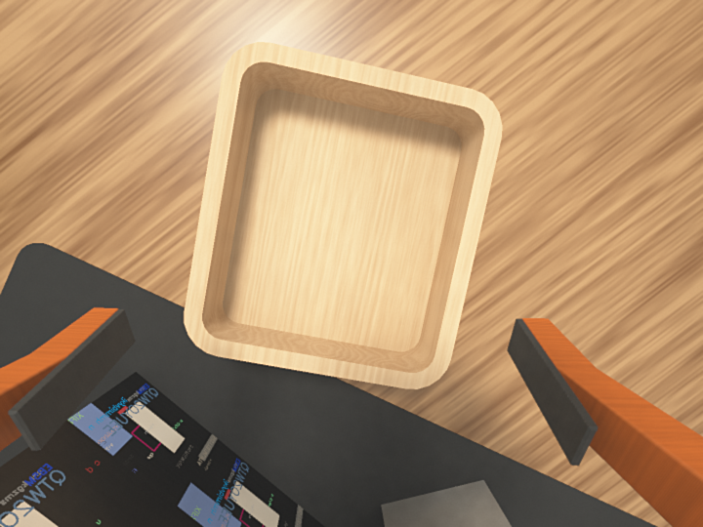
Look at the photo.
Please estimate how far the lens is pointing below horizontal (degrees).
84 deg
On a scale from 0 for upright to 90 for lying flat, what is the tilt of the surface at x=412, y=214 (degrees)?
90 deg
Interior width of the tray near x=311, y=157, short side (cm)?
11 centimetres
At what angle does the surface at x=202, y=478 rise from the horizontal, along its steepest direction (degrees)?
90 deg
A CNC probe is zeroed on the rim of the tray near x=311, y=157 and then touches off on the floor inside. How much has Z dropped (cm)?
3 centimetres
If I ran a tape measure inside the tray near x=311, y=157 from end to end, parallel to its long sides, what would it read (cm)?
13 centimetres
